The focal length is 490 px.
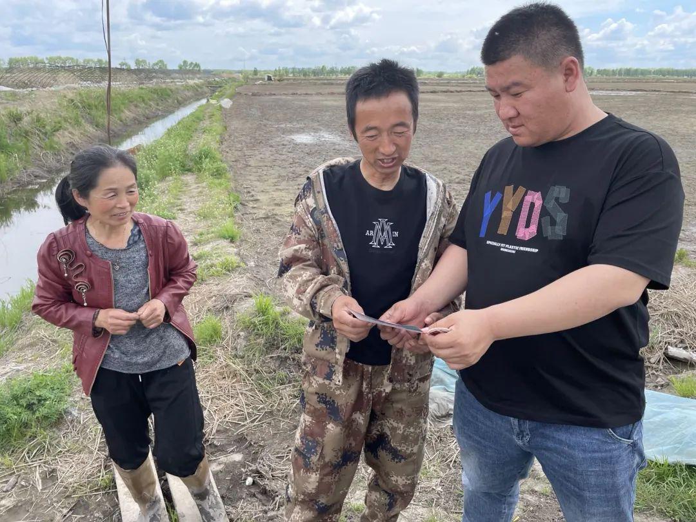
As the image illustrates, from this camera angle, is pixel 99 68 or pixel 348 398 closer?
pixel 348 398

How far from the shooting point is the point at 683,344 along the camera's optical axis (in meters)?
3.79

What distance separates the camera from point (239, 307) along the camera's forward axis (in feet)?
14.5

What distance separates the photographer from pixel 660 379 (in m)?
3.51

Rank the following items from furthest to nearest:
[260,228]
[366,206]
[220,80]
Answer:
[220,80], [260,228], [366,206]

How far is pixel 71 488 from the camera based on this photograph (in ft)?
8.90

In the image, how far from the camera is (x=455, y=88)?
159ft

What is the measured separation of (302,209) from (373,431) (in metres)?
0.99

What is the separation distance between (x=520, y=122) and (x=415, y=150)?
12.9 meters

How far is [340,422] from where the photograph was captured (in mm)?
1936

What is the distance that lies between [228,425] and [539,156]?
104 inches

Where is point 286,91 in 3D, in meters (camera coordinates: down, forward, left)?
(-15.72, 45.03, 5.68)

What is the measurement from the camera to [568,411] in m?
1.48

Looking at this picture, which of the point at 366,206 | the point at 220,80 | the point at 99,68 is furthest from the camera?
the point at 220,80

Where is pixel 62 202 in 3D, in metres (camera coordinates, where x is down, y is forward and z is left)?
(-0.26, 2.16, 1.27)

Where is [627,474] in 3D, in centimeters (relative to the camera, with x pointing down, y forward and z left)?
(65, 148, -85)

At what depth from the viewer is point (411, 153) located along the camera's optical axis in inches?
506

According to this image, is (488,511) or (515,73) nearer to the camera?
(515,73)

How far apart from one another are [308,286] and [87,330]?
1017 mm

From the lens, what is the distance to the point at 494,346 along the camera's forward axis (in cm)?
162

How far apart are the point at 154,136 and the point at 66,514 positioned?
816 inches

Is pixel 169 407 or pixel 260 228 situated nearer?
pixel 169 407

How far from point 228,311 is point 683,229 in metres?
6.36
